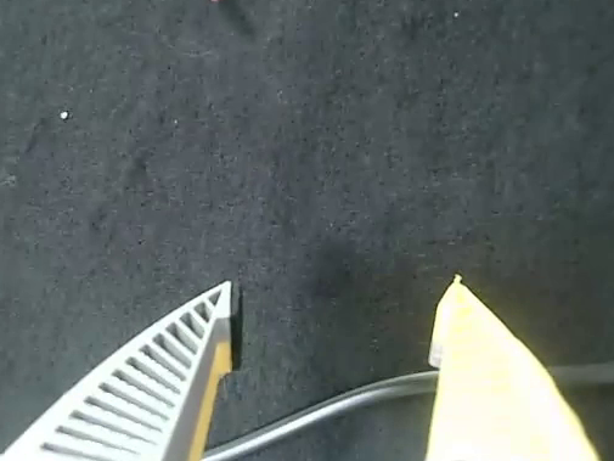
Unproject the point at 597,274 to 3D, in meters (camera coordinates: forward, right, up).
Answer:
(0.130, 0.065, -0.010)

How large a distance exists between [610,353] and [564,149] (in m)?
0.05

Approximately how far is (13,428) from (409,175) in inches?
5.40

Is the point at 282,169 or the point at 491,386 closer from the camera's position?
the point at 491,386

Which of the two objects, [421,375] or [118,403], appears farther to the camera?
[421,375]

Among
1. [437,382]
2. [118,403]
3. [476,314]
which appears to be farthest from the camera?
[437,382]

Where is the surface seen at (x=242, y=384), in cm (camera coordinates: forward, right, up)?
(14.8, -1.7, -4.1)

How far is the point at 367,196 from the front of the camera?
0.14 metres

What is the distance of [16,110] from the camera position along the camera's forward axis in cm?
16.2

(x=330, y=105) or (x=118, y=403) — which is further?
(x=330, y=105)

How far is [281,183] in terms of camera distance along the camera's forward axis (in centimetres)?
14.6

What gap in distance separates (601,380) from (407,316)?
0.04 meters

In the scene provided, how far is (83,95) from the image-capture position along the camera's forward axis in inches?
6.20

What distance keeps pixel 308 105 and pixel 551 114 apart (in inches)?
2.25

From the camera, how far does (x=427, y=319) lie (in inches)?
5.44

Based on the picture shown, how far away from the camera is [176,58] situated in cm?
15.1

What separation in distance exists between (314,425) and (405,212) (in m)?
0.06

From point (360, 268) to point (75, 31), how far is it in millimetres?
108

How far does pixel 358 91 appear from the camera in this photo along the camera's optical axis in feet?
0.46

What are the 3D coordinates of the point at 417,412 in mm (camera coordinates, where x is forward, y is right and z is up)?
(139, 27, -44)

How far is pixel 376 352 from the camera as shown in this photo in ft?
0.46

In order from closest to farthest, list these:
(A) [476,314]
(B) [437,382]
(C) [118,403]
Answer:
(C) [118,403] → (A) [476,314] → (B) [437,382]

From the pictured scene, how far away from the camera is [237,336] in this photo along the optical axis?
0.12 metres
